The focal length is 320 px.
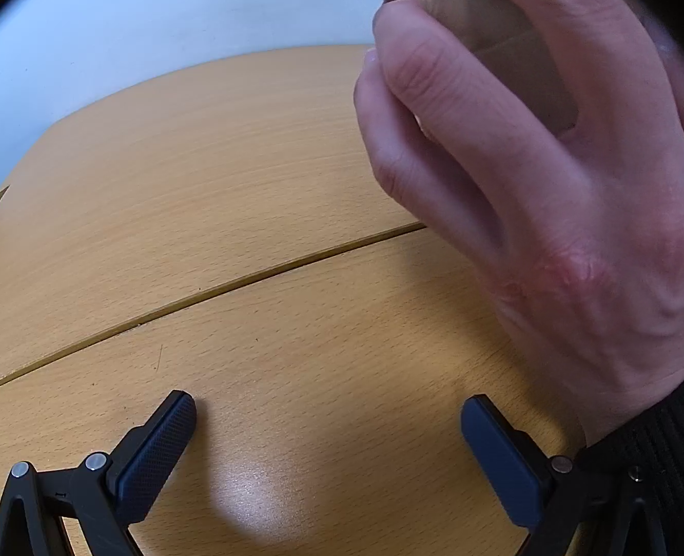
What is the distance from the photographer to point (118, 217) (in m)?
0.166

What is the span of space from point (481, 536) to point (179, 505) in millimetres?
105

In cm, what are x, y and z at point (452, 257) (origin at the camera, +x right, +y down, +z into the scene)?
(5.6, -1.1, 15.4)

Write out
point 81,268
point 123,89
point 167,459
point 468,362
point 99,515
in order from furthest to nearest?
point 123,89, point 81,268, point 468,362, point 167,459, point 99,515

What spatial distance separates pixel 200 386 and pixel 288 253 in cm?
7.3

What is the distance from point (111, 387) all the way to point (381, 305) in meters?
0.121

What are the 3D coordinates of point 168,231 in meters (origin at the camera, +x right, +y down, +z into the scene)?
(-0.096, -0.027, 0.156)

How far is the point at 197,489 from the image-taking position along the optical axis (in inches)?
3.17

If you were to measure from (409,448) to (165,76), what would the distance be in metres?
0.772

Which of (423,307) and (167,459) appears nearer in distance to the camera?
(167,459)

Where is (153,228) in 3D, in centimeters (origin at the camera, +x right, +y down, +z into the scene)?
(-10.8, -3.1, 15.8)

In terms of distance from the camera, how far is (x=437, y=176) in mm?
79

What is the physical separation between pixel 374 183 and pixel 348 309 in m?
0.095

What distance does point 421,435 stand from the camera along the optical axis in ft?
0.321

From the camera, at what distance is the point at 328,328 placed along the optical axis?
124 millimetres

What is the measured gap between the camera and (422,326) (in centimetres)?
12.6

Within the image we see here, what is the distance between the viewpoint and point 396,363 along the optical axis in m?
0.115

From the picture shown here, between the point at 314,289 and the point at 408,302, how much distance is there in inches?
1.61

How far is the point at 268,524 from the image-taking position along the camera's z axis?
0.249 ft

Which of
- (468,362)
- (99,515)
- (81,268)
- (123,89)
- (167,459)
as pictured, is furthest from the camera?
(123,89)

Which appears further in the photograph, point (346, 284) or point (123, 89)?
point (123, 89)

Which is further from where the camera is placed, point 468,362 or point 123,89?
point 123,89

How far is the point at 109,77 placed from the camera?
49.3cm
